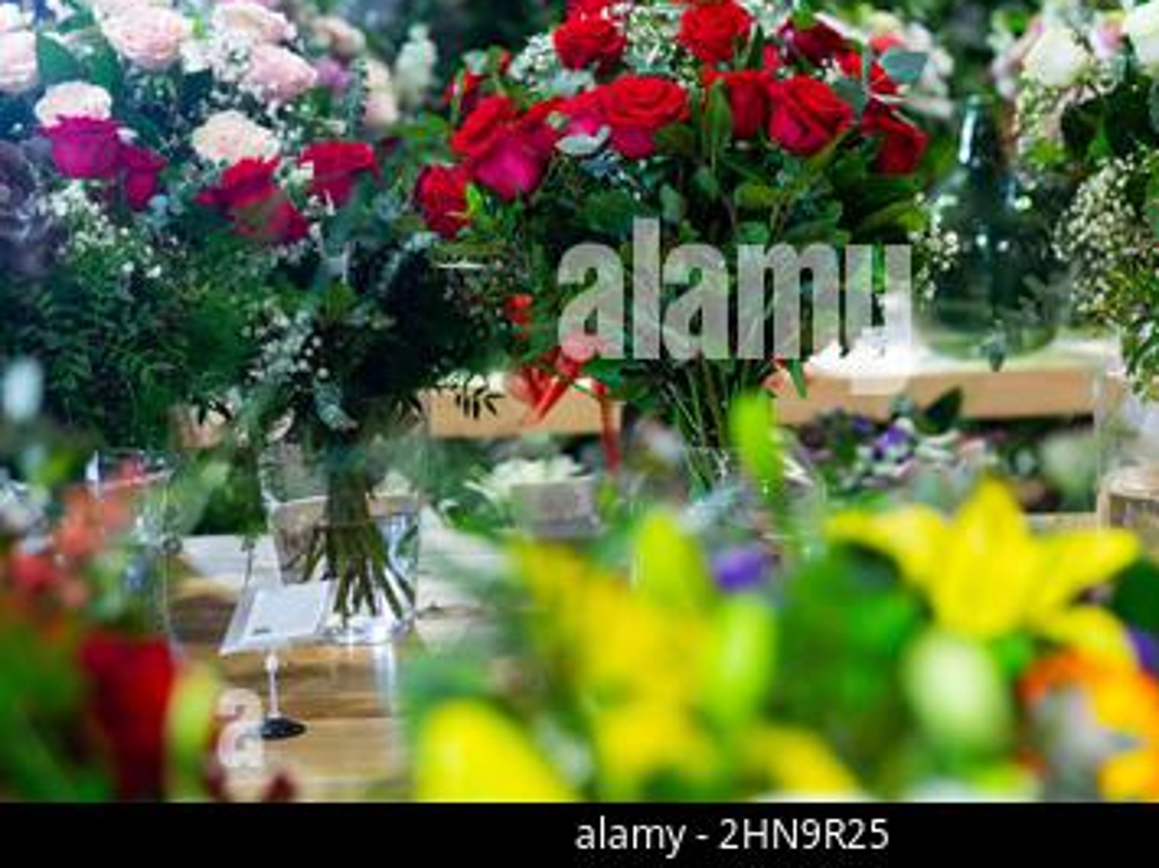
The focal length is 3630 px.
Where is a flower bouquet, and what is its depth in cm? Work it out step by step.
Position in the image: (680, 194)
Opposite edges: (452, 252), (915, 128)
Span in pixels = sqrt((915 - 452)^2 + (252 - 128)^2) = 479 px
Actual span ≈ 40.5 cm
Depth = focal length * actual span / span in pixels = 3630 * 40.5 / 479 = 306.9 cm
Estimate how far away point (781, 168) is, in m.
3.036
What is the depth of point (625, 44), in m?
3.157
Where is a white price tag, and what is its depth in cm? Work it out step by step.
Position in the image: (279, 618)
Opposite edges: (220, 647), (331, 595)
Span in pixels = sqrt((331 - 220)^2 + (647 - 595)^2) = 123 px
Actual span ≈ 10.7 cm
Depth = focal length * actual span / span in pixels = 3630 * 10.7 / 123 = 315.8 cm
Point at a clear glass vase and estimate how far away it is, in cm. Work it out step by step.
Position in the image: (347, 533)
Opposite edges: (295, 445), (396, 637)
Span in pixels = sqrt((396 - 295)^2 + (637 - 445)^2) = 217 px
Actual span ≈ 19.4 cm
Depth = focal length * actual span / span in pixels = 3630 * 19.4 / 217 = 324.5 cm
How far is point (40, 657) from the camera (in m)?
1.992
